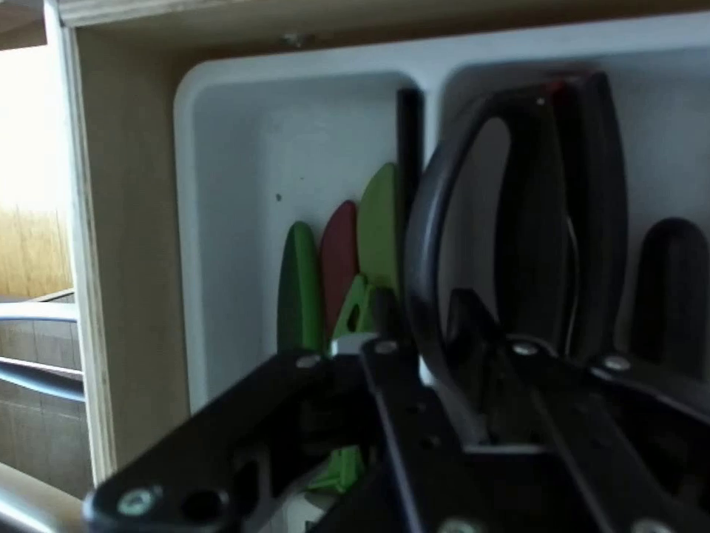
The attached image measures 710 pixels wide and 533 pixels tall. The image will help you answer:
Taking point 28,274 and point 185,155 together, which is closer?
point 185,155

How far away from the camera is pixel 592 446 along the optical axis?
0.090 m

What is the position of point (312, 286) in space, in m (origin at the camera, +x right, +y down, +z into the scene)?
(-0.019, 0.009, 0.242)

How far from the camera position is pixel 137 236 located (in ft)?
0.649

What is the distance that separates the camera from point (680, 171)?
183 mm

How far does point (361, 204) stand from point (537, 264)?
0.079m

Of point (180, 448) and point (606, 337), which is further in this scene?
point (606, 337)

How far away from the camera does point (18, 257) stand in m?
1.509

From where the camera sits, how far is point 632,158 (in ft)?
0.614

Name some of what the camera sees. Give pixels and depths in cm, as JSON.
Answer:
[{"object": "dark strip", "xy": [410, 140], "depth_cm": 18.6}, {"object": "dark handle", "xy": [671, 289], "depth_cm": 17.3}, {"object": "black-handled scissors", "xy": [532, 207], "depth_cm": 17.7}, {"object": "white divider", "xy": [435, 89], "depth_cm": 17.1}]

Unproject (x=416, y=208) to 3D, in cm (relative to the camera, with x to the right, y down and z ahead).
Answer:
(1.9, -1.8, 17.0)

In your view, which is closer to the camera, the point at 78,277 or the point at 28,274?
the point at 78,277

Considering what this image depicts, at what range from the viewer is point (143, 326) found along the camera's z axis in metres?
0.204

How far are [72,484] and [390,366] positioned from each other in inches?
17.87

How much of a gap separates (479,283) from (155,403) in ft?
0.438

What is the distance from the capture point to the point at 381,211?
0.222m

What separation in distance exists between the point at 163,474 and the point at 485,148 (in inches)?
5.63

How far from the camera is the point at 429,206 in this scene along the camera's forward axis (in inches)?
6.53
